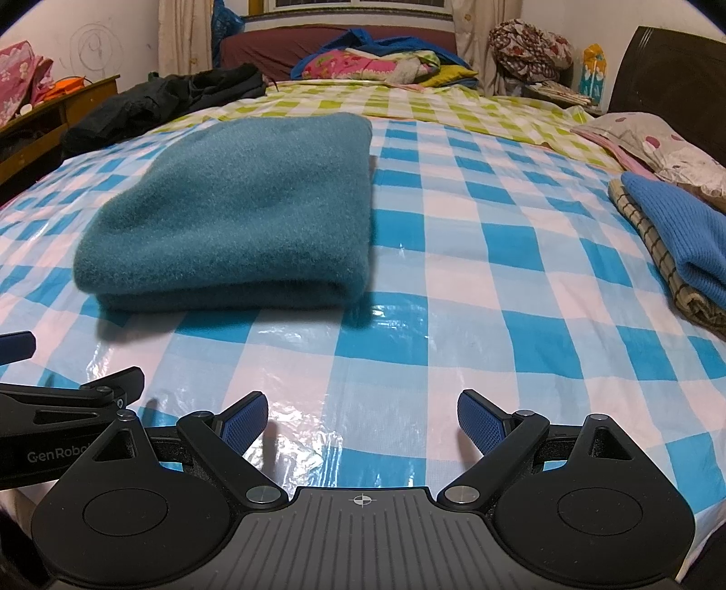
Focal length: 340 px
[request] The blue-and-white checked plastic sheet at (477, 282) from the fuzzy teal garment at (245, 218), distance?
[reply] Roughly 17.4 cm.
[request] Is the fuzzy teal garment at (245, 218) or is the blue-and-white checked plastic sheet at (477, 282) the farther one from the camera?
[reply] The blue-and-white checked plastic sheet.
[request] Compared with the spot at pixel (489, 532), is the spot at pixel (339, 295) farther from the camera?
[reply] Yes.
[request] I need the depth offset of the spot at pixel (358, 38) relative to the spot at pixel (328, 355), please.
[reply] Roughly 128.7 cm.
[request] How far is the spot at pixel (420, 174) from me, looking through this camera?
[reply] Roughly 38.5 cm.
[request] the depth at the spot at pixel (319, 69)?
[reply] Roughly 152.5 cm.
[request] How far would I have to move to get from the spot at pixel (319, 69) to the spot at pixel (328, 355) in a straight line?
[reply] Roughly 193.2 cm.
[request] How far away from the viewer does the spot at pixel (182, 382) sit?
[reply] Roughly 17.7 cm.
